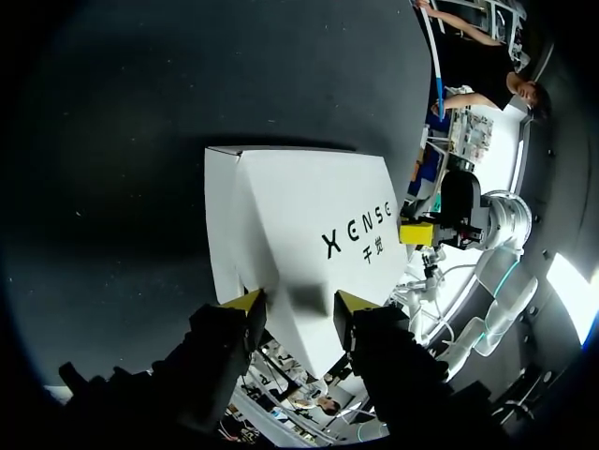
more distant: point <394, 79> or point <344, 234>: point <394, 79>
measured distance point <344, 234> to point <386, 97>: 25 cm
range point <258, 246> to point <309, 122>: 12 cm
